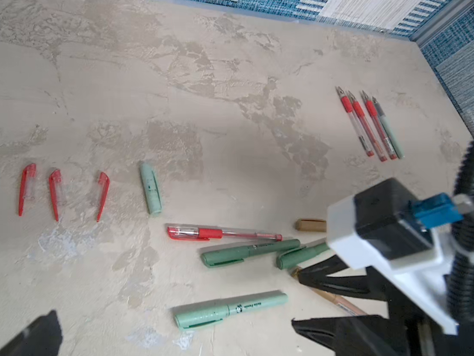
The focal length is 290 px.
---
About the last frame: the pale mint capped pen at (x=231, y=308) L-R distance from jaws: right by 0.040 meters
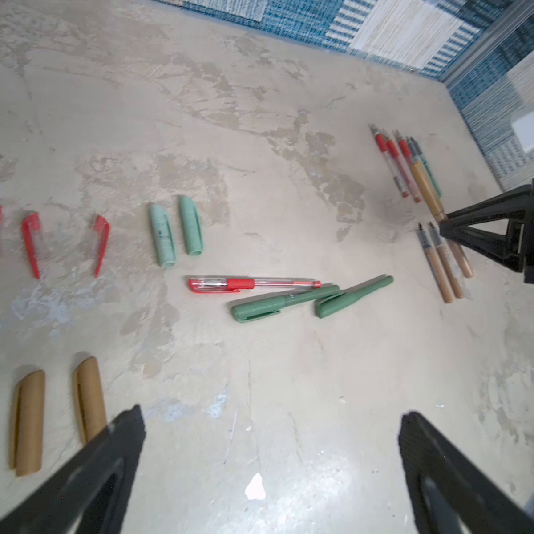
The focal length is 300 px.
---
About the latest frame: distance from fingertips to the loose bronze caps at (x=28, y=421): 0.194 meters
